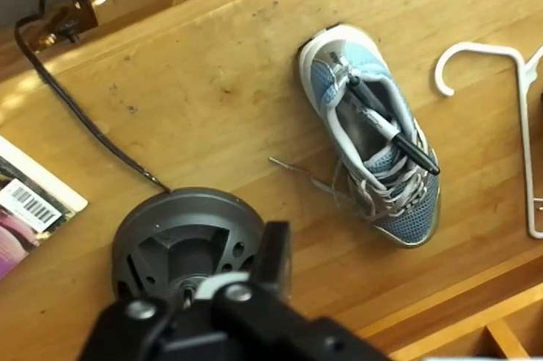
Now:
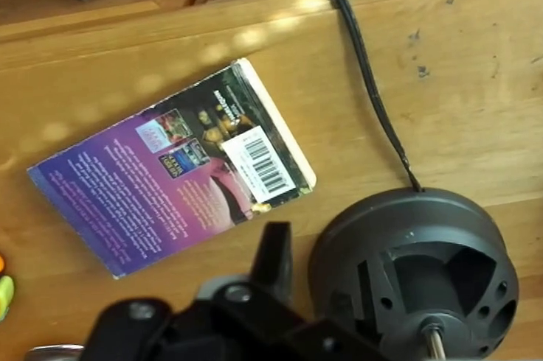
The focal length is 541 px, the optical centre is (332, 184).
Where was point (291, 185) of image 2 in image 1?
[58, 213]
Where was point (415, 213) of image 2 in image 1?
[162, 210]
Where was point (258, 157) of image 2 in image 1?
[25, 200]
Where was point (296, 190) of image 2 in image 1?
[63, 216]
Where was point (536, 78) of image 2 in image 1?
[219, 93]
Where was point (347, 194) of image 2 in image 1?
[119, 208]
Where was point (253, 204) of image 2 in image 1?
[36, 234]
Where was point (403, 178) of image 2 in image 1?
[155, 186]
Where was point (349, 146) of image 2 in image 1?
[103, 174]
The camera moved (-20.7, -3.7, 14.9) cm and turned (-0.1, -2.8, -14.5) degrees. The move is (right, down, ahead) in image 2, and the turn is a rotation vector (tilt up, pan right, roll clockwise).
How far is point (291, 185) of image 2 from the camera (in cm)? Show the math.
Match in image 1: (58, 213)
Lens distortion: small
Corrected for the turn = (58, 213) rotated by (0.1, 2.8, 14.5) degrees = (92, 147)
Disparity in x = 92 - 291 = -199 px
Pixels from centre = 92 - 332 = -240 px
Depth = (focal length * move right - pixels from centre * move ahead) / disparity = (541 * (-20.7) - (-240) * 14.9) / (-199) = (-11198.7 - (-3576)) / (-199) = -7622.7 / (-199) = 38.3 cm
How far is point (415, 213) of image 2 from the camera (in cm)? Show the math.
Match in image 1: (162, 210)
Lens distortion: small
Corrected for the turn = (162, 210) rotated by (0.1, 2.8, 14.5) degrees = (189, 169)
Disparity in x = 189 - 415 = -226 px
Pixels from centre = 189 - 332 = -143 px
Depth = (focal length * move right - pixels from centre * move ahead) / disparity = (541 * (-20.7) - (-143) * 14.9) / (-226) = (-11198.7 - (-2130.7)) / (-226) = -9068 / (-226) = 40.1 cm
